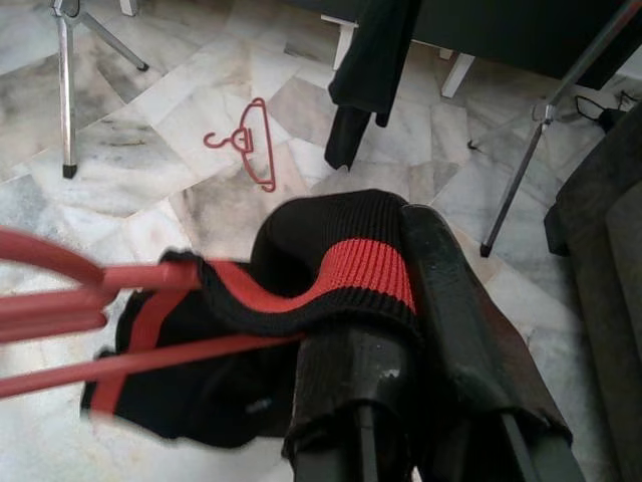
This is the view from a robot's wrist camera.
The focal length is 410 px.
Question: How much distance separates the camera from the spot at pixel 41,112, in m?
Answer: 1.028

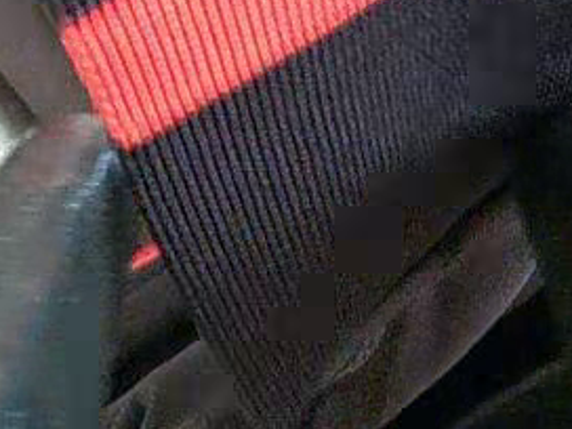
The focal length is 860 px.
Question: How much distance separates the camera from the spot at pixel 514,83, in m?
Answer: 0.098

